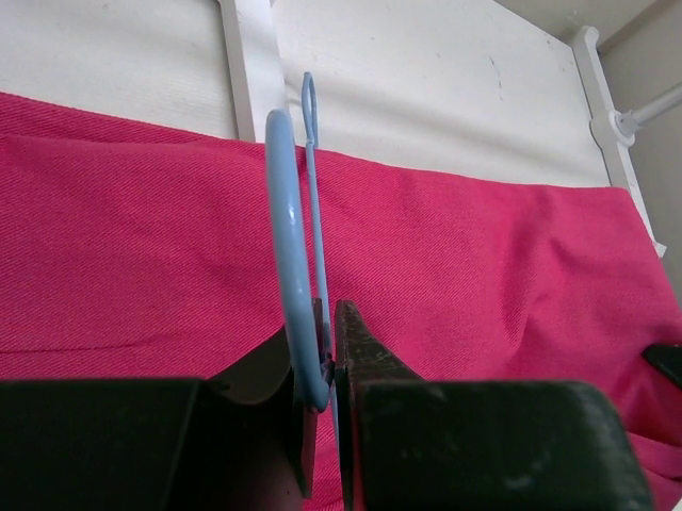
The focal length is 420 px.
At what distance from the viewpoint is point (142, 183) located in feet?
0.620

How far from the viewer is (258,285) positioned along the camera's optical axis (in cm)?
19.3

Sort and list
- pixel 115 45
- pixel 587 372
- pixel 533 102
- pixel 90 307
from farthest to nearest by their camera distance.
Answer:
pixel 533 102 > pixel 587 372 > pixel 115 45 > pixel 90 307

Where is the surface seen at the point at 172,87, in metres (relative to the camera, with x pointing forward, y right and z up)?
(0.251, -0.104, 0.106)

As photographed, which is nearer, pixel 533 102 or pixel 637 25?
pixel 533 102

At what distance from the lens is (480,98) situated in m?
0.438

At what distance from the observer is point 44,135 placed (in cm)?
18.7

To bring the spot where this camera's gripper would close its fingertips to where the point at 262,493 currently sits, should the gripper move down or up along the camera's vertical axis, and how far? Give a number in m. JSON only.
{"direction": "down", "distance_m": 0.018}

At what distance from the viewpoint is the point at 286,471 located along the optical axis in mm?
64

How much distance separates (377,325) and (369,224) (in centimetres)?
5.8

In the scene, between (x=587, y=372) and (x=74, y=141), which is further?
(x=587, y=372)

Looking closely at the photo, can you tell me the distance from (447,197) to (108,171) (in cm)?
19.3

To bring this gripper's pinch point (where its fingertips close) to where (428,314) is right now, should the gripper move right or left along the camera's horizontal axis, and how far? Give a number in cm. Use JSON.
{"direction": "right", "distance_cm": 5.2}

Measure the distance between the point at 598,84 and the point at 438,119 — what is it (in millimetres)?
358

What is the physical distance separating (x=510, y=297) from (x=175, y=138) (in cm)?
22.0

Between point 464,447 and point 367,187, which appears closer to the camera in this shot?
point 464,447

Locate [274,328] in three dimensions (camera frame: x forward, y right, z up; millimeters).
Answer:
(192, -32, -31)

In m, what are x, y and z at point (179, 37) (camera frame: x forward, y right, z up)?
(0.266, -0.106, 0.144)

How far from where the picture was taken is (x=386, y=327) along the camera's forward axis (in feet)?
0.699

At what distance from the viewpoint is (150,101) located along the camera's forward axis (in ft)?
0.792

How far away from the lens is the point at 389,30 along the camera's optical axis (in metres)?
0.392

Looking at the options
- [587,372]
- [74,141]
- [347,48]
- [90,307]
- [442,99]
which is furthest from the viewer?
[442,99]

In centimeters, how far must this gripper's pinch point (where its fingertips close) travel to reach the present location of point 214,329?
6.1

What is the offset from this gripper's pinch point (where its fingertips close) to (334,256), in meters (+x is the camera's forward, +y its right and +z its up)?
(0.061, 0.001, 0.019)

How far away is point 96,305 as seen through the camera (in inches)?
6.64

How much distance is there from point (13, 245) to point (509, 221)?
0.929ft

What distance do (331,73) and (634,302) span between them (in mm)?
282
